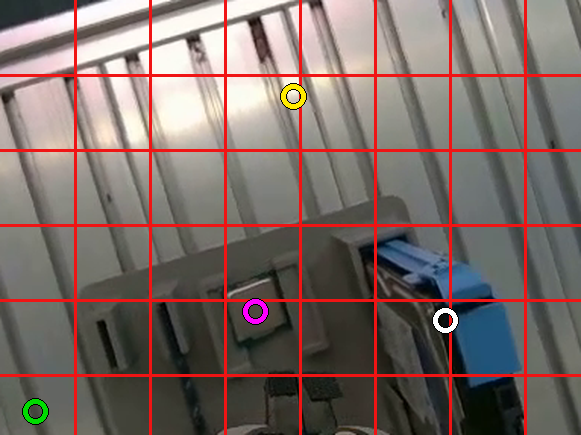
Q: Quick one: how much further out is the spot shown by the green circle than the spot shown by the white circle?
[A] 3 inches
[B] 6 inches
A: [B]
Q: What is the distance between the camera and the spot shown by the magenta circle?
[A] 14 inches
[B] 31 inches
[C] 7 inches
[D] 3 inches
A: [A]
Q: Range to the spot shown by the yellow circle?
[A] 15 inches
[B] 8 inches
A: [A]
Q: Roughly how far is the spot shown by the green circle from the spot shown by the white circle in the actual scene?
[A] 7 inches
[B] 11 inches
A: [B]
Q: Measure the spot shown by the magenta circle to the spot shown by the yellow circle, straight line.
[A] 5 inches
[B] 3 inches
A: [A]
